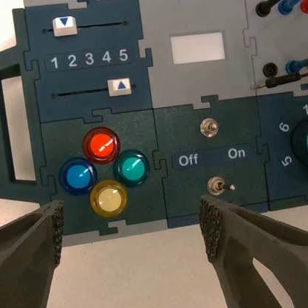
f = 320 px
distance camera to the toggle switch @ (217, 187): 304 millimeters
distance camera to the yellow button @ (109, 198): 264 millimeters
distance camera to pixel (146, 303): 369 millimeters
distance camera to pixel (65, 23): 262 millimeters
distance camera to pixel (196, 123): 298 millimeters
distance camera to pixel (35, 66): 260 millimeters
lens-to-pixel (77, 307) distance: 351 millimeters
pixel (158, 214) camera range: 291 millimeters
